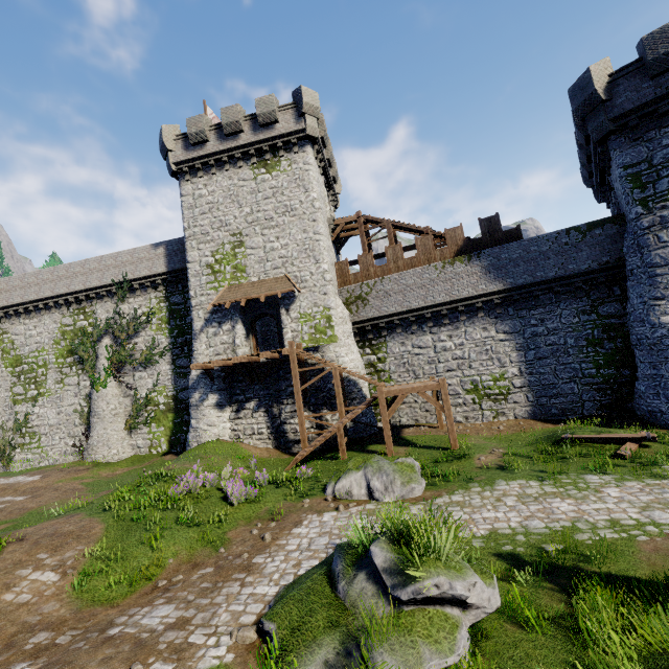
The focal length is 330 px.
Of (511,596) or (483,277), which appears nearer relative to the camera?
(511,596)

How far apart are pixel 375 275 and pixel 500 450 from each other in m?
13.2

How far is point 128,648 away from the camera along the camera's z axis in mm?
5855

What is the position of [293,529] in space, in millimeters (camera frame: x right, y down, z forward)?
(-1258, 5942, 10195)

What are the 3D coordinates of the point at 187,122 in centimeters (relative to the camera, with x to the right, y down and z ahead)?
(-1015, -1462, 2311)

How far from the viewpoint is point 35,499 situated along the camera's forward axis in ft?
58.7

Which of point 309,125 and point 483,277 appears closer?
point 483,277

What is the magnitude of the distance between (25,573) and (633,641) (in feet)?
41.2

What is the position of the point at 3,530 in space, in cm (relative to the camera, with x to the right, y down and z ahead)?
(-1392, 824, 1407)

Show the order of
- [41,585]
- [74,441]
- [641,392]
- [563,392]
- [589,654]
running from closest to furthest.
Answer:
[589,654] → [41,585] → [641,392] → [563,392] → [74,441]

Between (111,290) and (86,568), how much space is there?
23819mm

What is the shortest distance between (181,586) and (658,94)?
2517 centimetres

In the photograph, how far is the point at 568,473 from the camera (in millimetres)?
11305

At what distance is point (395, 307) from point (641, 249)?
12.2 metres

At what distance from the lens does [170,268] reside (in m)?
26.1

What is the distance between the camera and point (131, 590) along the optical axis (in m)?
8.02

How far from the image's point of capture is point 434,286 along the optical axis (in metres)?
20.9

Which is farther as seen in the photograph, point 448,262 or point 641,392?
point 448,262

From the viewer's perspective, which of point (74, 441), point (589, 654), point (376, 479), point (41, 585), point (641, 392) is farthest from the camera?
point (74, 441)

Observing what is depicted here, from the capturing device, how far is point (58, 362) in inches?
1084

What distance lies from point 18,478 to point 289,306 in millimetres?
21175

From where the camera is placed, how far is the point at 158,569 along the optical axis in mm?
8812

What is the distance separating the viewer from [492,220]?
20.3m
